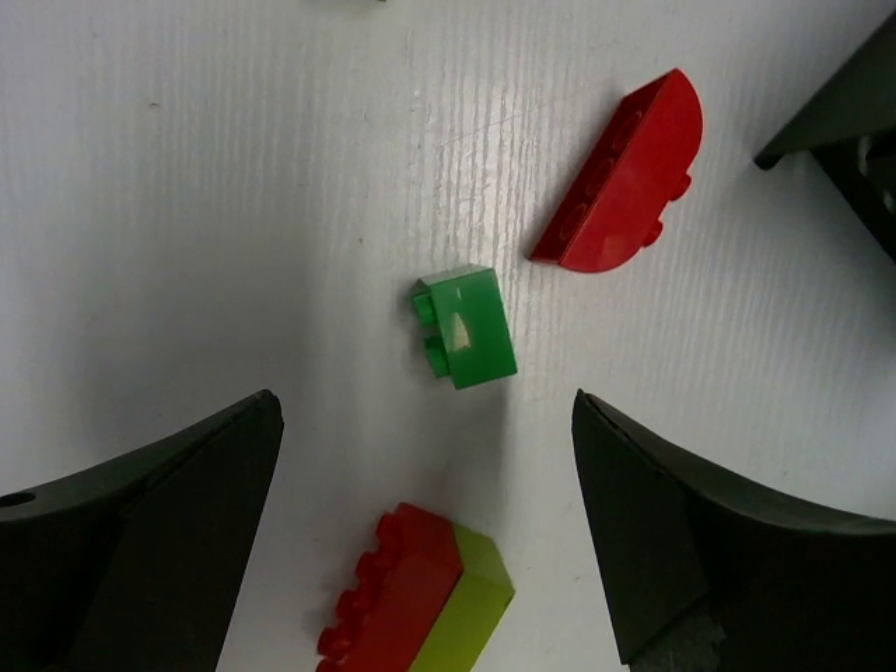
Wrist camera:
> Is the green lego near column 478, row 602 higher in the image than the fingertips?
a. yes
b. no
b
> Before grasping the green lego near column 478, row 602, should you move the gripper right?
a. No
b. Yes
b
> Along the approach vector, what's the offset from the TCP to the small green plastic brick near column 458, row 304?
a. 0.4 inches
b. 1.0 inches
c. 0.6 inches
b
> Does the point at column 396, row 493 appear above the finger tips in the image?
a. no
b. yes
a
